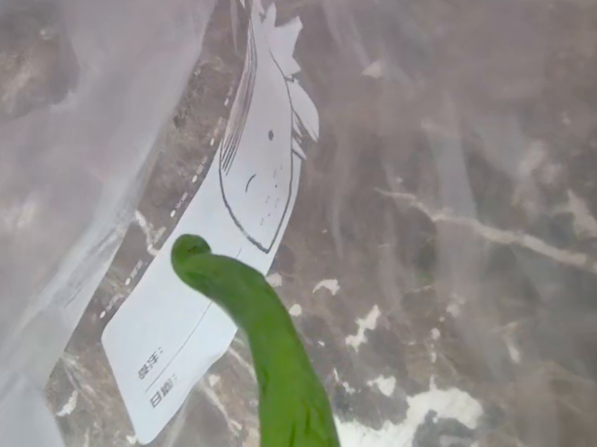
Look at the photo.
For this image, determine the depth of the surface at (578, 66). I need it in centimetres. Leave out the unit.
21.9
For this image, determine the depth of the surface at (350, 424). I need it in centimetres. Leave out the unit.
22.3
For this image, determine the depth of the surface at (556, 433). I need it in centimetres. Leave out the unit.
19.3
For this image, determine the depth of the surface at (118, 234). I need it in centimetres. Leave out the unit.
29.7
For this image, determine the depth of the surface at (29, 13). I need it in centimetres. Leave out the unit.
37.8
For this image, determine the depth of the surface at (418, 79). I need it in centimetres. Leave out the unit.
24.6
